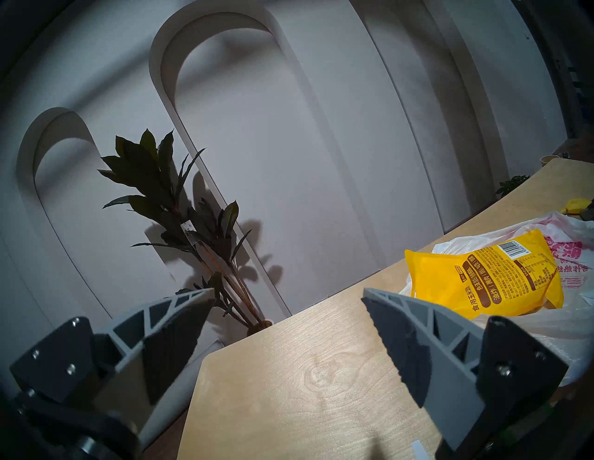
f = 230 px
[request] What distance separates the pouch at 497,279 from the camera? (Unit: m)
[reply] 0.27 meters.
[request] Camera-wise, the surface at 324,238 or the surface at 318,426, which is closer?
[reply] The surface at 318,426.
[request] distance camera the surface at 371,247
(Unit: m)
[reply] 1.67 meters.
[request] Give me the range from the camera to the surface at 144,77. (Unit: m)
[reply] 1.10 meters.
